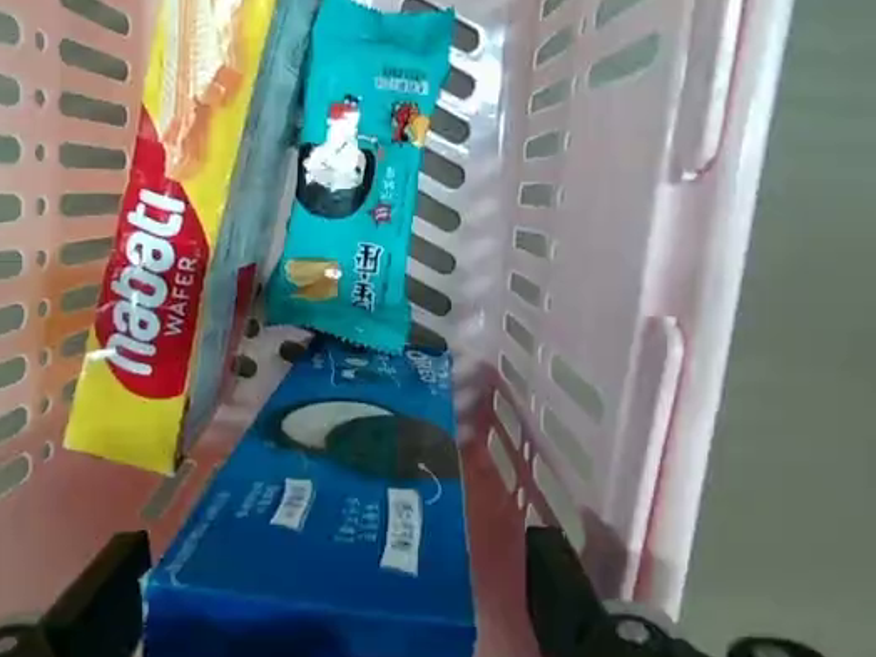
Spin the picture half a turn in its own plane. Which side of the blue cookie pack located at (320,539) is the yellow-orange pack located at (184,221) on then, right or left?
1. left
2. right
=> 2
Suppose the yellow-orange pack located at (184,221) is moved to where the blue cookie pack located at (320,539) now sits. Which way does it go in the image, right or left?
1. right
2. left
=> 1
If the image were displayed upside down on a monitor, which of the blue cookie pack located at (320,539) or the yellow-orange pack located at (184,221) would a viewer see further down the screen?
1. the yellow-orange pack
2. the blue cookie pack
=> 1
